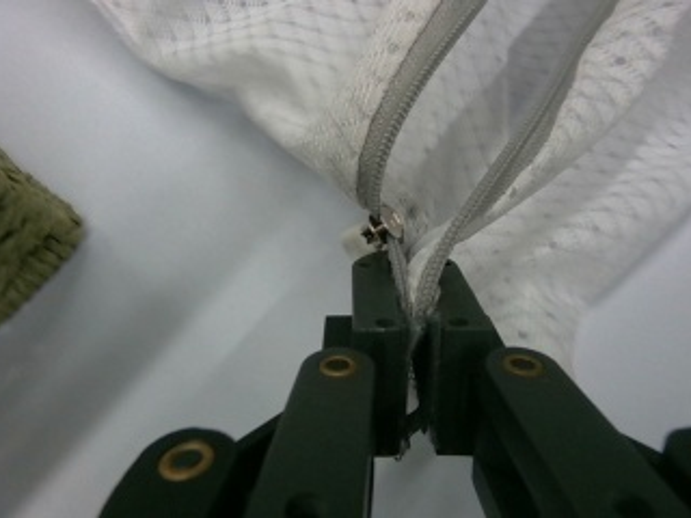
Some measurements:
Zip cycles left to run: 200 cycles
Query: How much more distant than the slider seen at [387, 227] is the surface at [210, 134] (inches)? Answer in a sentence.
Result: Depth difference is 2.0 in.
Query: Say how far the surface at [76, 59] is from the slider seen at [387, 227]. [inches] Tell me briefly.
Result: approx 5.4 in
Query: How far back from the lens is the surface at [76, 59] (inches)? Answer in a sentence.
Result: It's 6.6 in away.
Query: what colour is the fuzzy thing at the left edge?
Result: olive green
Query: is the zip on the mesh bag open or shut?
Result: open
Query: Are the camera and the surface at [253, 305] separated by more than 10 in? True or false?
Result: False
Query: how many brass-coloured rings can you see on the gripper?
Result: three
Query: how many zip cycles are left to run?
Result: There are 200 cycles left to run.
